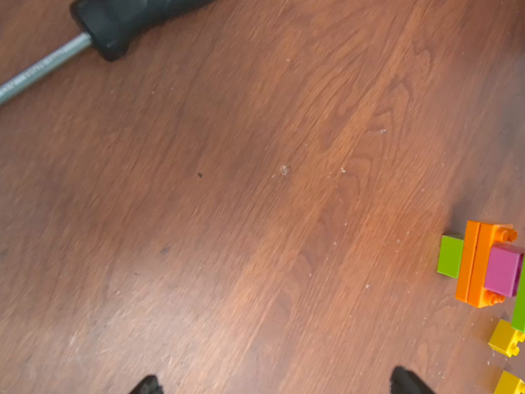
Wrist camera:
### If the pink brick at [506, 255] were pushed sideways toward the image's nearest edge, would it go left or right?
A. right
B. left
A

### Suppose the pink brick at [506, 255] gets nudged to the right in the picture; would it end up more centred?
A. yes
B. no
B

